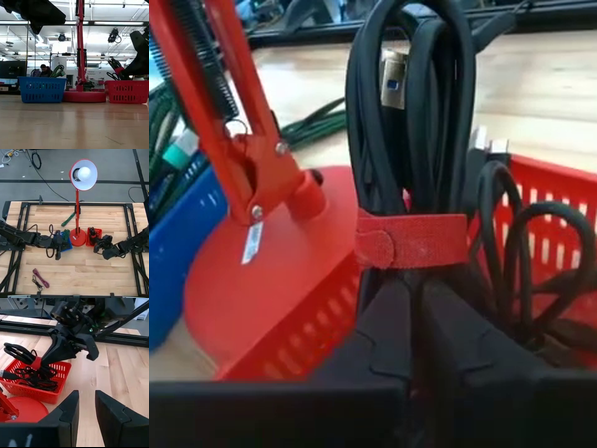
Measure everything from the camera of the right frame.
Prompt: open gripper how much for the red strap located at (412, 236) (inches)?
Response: Roughly 0.5 inches.

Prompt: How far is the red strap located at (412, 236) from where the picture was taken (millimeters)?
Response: Roughly 102 millimeters.

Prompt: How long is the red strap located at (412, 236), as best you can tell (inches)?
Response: Roughly 1.2 inches.

